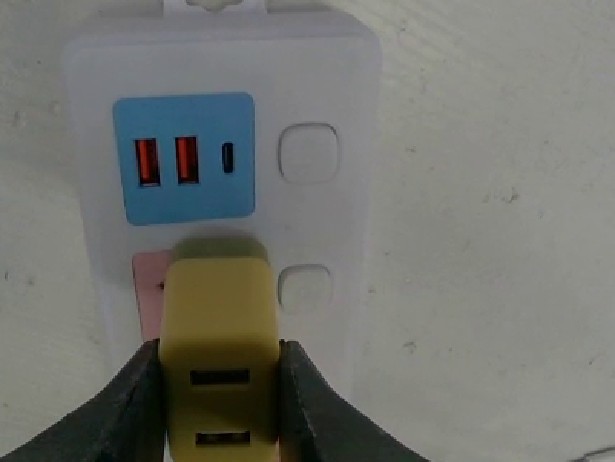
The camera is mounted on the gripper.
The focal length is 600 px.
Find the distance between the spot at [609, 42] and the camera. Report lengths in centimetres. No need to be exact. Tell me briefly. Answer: 20 centimetres, roughly.
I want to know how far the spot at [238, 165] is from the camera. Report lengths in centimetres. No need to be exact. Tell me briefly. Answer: The spot at [238, 165] sits about 15 centimetres away.
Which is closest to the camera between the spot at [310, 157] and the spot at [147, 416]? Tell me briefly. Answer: The spot at [147, 416] is closest.
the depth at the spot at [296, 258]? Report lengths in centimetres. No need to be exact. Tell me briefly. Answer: 16 centimetres, roughly.
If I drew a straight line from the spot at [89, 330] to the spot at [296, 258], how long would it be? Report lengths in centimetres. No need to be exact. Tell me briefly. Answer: Roughly 9 centimetres.
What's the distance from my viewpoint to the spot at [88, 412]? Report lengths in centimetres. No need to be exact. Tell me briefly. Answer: Maybe 9 centimetres.
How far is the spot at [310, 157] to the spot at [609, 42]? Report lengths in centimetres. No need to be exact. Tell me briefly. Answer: Approximately 11 centimetres.
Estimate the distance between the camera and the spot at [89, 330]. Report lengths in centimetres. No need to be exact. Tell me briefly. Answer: 20 centimetres, roughly.
